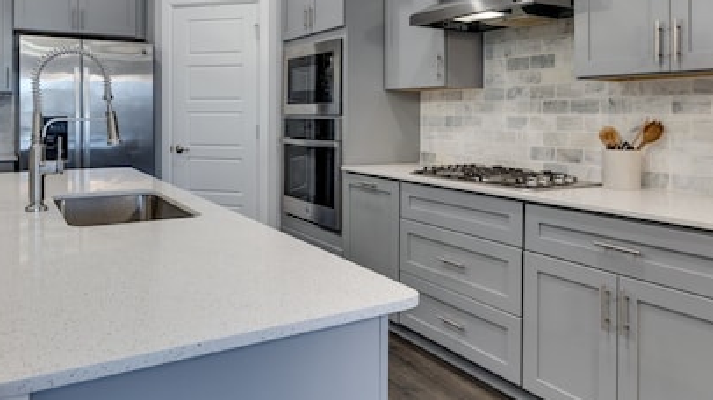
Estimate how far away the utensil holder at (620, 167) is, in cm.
240.2
